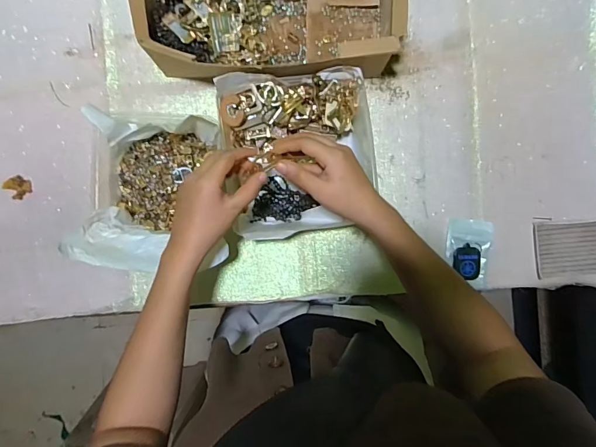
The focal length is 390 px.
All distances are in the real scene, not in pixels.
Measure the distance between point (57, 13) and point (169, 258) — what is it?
424 millimetres

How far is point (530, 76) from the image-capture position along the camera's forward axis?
22.45 inches

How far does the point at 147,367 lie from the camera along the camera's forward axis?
0.379m

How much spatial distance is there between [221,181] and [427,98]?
344 mm

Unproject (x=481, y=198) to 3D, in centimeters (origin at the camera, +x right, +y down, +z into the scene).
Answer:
(27.2, -3.7, 57.8)

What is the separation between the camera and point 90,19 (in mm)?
558

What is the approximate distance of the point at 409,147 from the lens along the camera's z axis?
57.2 cm

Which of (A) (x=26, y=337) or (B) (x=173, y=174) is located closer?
(B) (x=173, y=174)

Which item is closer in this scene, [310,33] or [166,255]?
[166,255]

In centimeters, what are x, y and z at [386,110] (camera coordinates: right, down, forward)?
(13.0, -16.4, 57.0)

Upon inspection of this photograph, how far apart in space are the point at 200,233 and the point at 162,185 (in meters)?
0.155

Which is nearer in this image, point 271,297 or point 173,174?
point 173,174

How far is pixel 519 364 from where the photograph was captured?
36.0 cm

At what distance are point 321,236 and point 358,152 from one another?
0.431 feet

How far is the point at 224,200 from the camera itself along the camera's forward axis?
16.05 inches

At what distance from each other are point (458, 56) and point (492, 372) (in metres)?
0.436

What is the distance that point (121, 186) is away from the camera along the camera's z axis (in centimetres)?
54.2

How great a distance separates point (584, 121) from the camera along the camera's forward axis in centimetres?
56.8

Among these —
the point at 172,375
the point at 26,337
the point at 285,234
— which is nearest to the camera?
the point at 172,375

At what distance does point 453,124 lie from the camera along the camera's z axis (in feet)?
1.866

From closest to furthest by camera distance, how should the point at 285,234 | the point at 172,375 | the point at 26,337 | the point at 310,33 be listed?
the point at 172,375
the point at 285,234
the point at 310,33
the point at 26,337

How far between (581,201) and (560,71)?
191 millimetres

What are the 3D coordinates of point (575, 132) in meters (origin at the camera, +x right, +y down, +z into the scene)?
(0.404, -0.133, 0.569)
